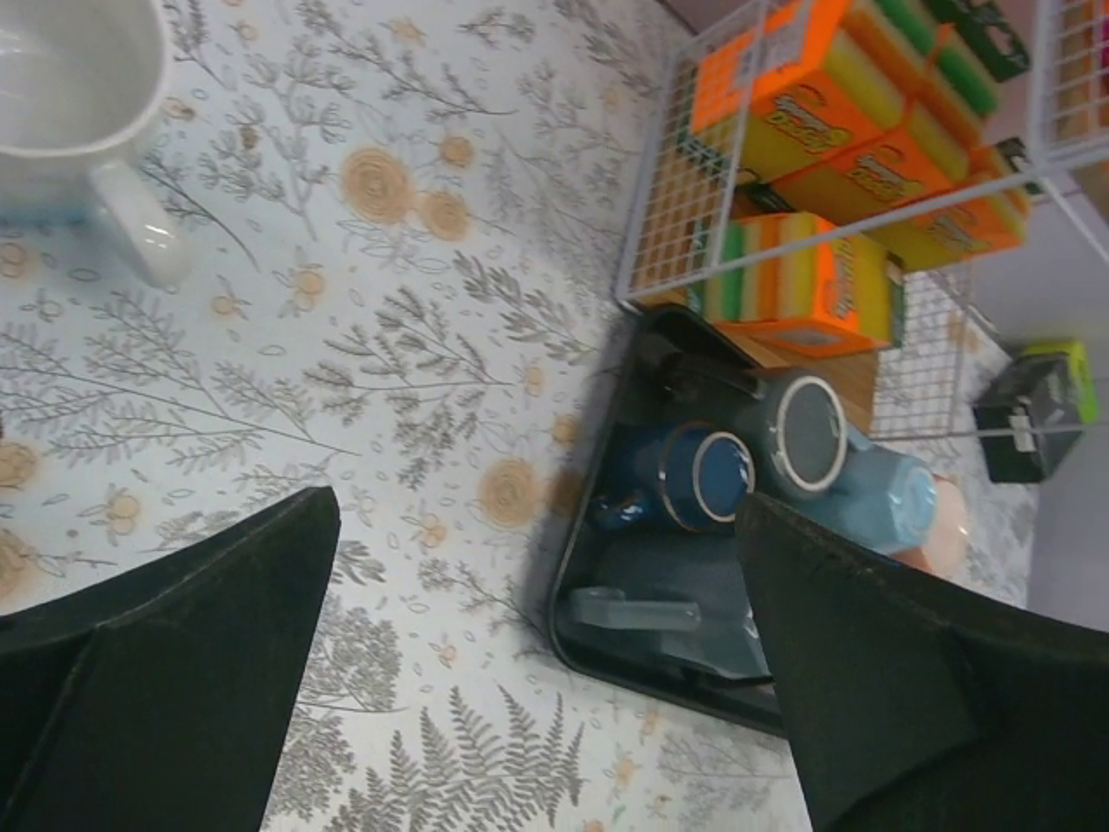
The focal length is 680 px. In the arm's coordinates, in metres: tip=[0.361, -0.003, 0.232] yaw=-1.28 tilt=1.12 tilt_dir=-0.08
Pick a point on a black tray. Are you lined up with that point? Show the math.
Black tray: pixel (745, 702)
Where the gripper would land, going straight down: (270, 499)
Offset right in the image ~ 0.342 m
Offset up in the image ~ -0.145 m
Image right, in the arm's axes = (cos(yaw), sin(yaw)) = (cos(-1.28), sin(-1.28)) = (0.287, -0.958)
Image up, in the arm's axes = (-sin(yaw), cos(yaw)) = (0.958, 0.287)
Move = offset right * image right + offset up * image up = 0.342 * (0.287, -0.958) + (-0.145) * (0.958, 0.287) = (-0.041, -0.369) m
New position = tip + move = (0.361, -0.003) + (-0.041, -0.369) = (0.320, -0.372) m
Length of the move = sqrt((-0.041)**2 + (-0.369)**2) = 0.371 m
Lined up (within 0.02 m)? 0.371 >= 0.02, so no
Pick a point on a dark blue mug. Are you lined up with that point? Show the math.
Dark blue mug: pixel (683, 475)
Where the gripper would land, going straight down: (270, 499)
Offset right in the image ~ 0.194 m
Offset up in the image ~ 0.015 m
Image right, in the arm's axes = (cos(yaw), sin(yaw)) = (cos(-1.28), sin(-1.28)) = (0.287, -0.958)
Image up, in the arm's axes = (-sin(yaw), cos(yaw)) = (0.958, 0.287)
Move = offset right * image right + offset up * image up = 0.194 * (0.287, -0.958) + 0.015 * (0.958, 0.287) = (0.070, -0.182) m
New position = tip + move = (0.361, -0.003) + (0.070, -0.182) = (0.431, -0.185) m
Length of the move = sqrt(0.070**2 + (-0.182)**2) = 0.195 m
Lined up (within 0.02 m)? 0.195 >= 0.02, so no
